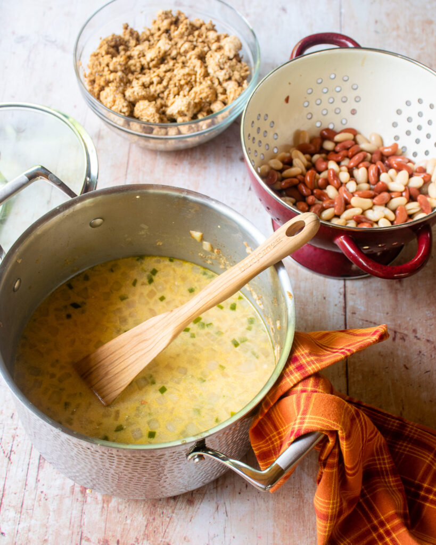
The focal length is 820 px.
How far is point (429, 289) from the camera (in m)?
0.884
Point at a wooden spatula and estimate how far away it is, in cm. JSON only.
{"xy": [173, 322], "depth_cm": 72.5}
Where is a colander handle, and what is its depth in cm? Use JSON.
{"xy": [388, 269], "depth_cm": 75.6}
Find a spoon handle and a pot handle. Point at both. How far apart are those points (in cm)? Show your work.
Spoon handle: at (248, 269), depth ≈ 69.3 cm
Pot handle: at (269, 472), depth ≈ 63.9 cm
Offset in the image plane ≈ 16.0 cm
Depth offset = 69.3 - 63.9 = 5.4 cm
Distance = sqrt(offset in the image plane^2 + depth offset^2) = sqrt(16.0^2 + 5.4^2) = 16.9 cm
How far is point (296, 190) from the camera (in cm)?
87.7
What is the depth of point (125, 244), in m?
0.839
